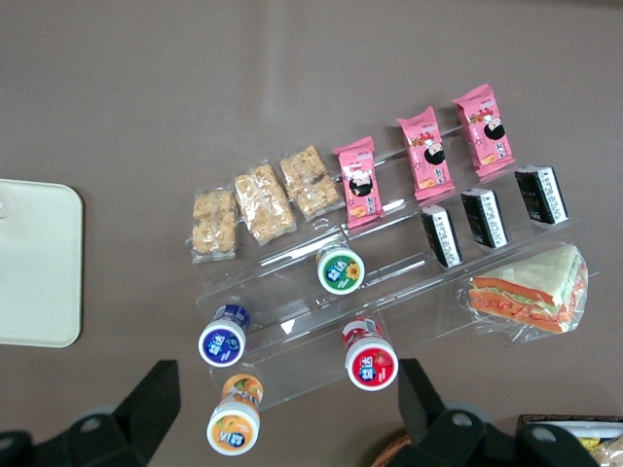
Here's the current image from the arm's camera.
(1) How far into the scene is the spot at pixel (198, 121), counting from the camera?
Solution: Approx. 58.1 cm
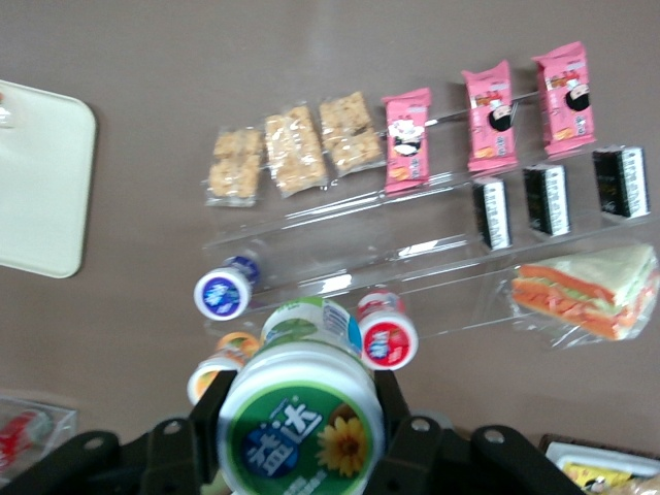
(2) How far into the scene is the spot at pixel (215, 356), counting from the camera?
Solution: Approx. 39.4 cm
